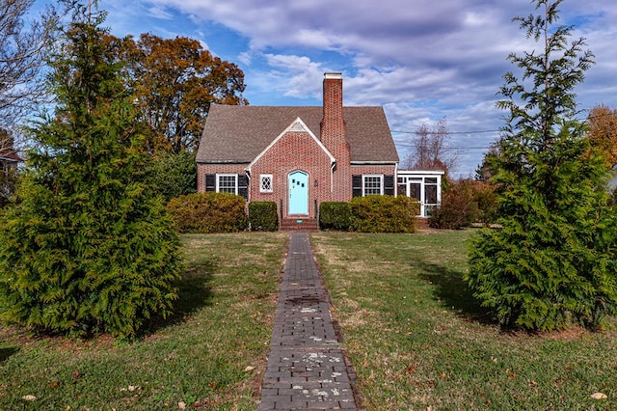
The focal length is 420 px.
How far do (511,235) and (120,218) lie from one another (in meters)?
5.16

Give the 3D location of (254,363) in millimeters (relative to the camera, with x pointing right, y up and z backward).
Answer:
(-610, -1765, -4750)

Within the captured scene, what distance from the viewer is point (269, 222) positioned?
21.2m

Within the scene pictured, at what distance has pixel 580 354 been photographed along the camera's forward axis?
16.3ft

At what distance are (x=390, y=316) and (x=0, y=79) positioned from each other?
14.6 m

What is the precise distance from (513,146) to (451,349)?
9.63 ft

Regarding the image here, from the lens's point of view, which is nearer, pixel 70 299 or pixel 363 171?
pixel 70 299

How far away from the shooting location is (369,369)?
453 cm

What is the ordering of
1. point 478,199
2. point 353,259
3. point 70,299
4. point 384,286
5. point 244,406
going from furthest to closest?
point 478,199 > point 353,259 > point 384,286 > point 70,299 > point 244,406

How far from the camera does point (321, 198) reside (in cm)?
2375

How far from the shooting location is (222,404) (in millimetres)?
3809

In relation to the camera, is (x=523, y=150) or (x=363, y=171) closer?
(x=523, y=150)

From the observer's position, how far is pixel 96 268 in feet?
16.9

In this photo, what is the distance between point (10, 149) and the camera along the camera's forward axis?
588 inches

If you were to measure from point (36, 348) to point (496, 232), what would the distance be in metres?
6.18

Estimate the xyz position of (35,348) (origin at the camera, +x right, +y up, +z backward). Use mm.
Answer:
(-3370, -1765, -5230)

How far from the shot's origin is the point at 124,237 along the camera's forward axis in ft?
17.3

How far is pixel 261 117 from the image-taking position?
28234mm

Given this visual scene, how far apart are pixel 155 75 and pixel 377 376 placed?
37.8 meters

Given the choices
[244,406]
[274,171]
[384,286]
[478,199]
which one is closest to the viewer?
[244,406]

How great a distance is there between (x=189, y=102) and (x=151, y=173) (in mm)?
33950

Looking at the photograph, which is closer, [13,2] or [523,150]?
[523,150]

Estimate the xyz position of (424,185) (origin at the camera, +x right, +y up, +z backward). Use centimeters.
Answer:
(738, 126, -2695)
